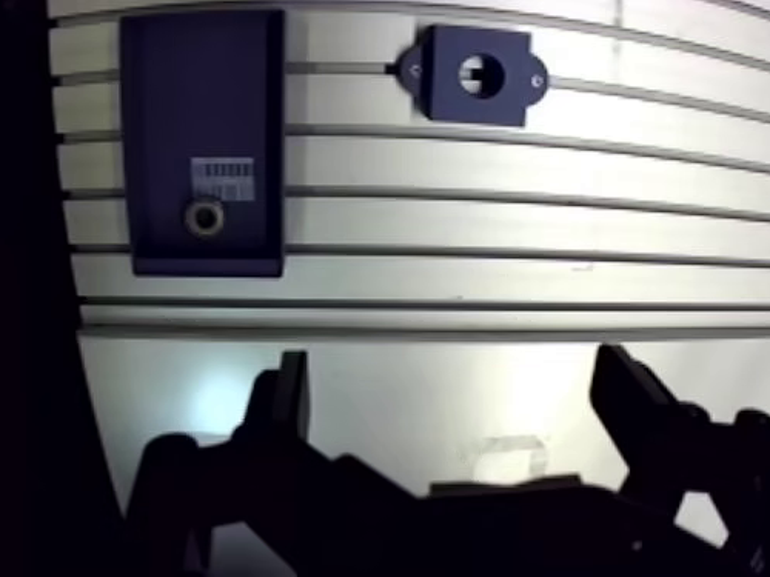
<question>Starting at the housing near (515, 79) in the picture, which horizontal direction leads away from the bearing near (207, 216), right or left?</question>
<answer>right</answer>
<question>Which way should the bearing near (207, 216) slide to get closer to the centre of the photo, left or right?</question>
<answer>right</answer>
